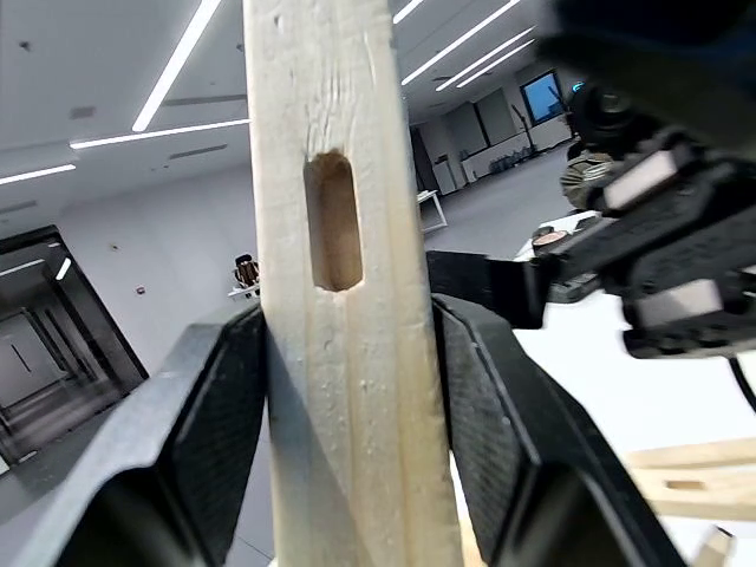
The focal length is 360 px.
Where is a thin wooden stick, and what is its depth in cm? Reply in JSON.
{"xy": [363, 496], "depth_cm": 7.7}
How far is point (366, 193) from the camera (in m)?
0.09
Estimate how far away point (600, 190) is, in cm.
13.3
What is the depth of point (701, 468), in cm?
34.4
